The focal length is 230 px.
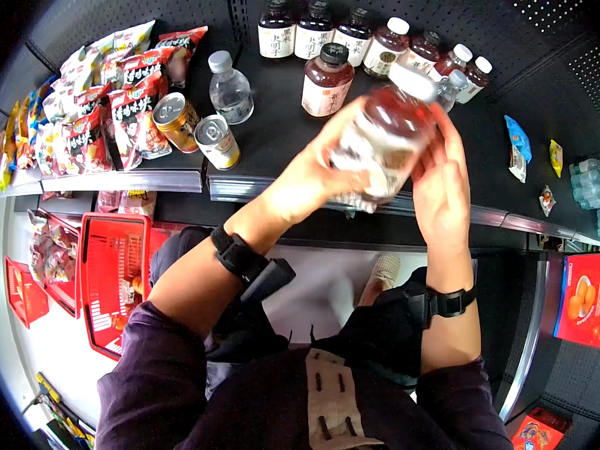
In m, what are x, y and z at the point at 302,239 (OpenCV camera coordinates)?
(0.008, 0.047, 0.728)

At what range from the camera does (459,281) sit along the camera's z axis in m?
0.235

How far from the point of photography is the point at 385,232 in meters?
0.751

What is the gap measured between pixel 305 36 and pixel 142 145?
1.180 ft

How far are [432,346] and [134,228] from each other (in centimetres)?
101.3

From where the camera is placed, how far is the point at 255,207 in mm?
247

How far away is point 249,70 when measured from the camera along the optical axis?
0.401 metres

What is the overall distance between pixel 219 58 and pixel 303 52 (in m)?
0.211

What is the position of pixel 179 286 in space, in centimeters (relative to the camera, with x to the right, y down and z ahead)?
(-13.9, 6.7, 23.1)

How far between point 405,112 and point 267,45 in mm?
358

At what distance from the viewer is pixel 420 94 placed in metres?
0.156

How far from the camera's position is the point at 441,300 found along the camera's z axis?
247mm

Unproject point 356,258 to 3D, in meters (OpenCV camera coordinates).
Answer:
(0.193, 0.115, 0.776)

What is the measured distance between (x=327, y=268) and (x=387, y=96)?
25.22 inches

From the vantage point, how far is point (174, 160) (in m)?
0.384

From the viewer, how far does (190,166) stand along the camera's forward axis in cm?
38.8

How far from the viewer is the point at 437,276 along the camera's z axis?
0.253m

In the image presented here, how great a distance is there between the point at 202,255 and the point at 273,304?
530 mm
